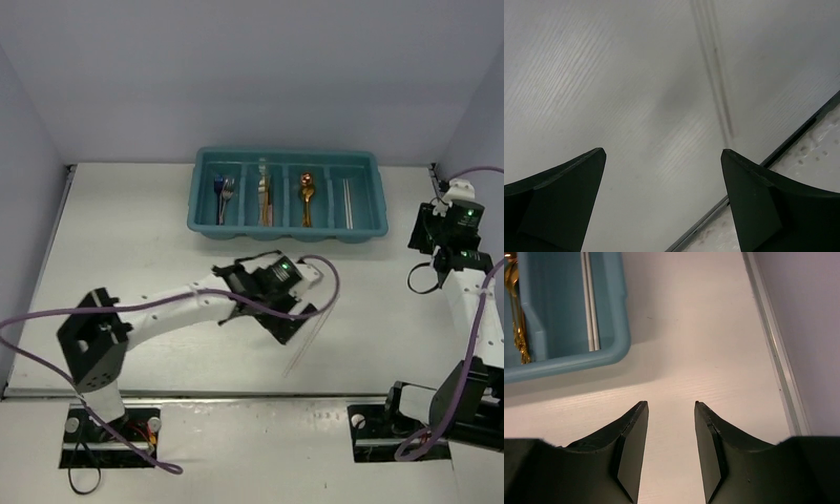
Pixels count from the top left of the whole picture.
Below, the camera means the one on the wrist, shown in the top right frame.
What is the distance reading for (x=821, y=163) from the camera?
250mm

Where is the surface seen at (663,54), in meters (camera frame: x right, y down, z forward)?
(-0.006, -0.073, 0.199)

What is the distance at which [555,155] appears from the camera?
0.231 metres

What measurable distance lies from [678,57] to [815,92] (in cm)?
15.4

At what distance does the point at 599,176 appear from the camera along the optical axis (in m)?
0.140

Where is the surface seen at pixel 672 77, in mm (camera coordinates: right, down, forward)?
(2, -52, 207)

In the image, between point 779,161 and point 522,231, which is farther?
point 779,161

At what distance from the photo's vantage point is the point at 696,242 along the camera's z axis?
28.8cm

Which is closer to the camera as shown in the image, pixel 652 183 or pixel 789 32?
pixel 789 32

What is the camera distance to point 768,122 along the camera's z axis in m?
0.230

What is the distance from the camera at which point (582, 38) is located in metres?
0.191

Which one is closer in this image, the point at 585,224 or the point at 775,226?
the point at 775,226

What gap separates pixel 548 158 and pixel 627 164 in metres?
0.089

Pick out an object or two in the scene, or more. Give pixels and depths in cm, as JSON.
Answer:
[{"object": "stick", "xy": [715, 73], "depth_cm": 20.8}]

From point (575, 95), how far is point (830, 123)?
0.928 ft

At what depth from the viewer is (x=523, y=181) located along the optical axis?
0.087m

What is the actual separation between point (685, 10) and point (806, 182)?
0.816 feet

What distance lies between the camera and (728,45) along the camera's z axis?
199 millimetres
